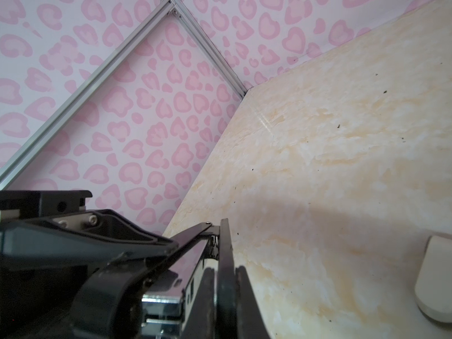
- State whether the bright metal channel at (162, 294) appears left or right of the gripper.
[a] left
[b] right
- a
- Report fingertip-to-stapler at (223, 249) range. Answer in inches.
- 0.5 inches
